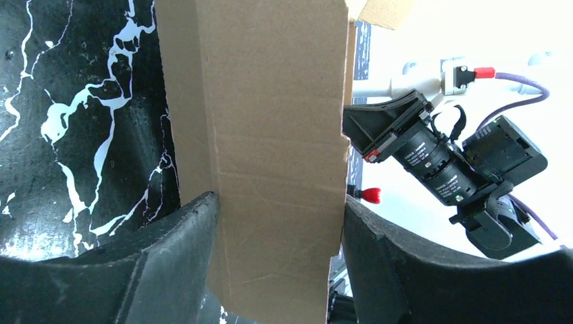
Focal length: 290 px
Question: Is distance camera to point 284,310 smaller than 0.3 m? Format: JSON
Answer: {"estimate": true}

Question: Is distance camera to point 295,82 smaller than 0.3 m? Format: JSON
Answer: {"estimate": true}

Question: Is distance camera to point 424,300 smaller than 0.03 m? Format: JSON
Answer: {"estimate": false}

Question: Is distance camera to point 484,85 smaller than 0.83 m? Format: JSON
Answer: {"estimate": true}

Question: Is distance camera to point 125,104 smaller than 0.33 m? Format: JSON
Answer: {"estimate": true}

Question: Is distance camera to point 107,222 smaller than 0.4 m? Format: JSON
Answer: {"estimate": true}

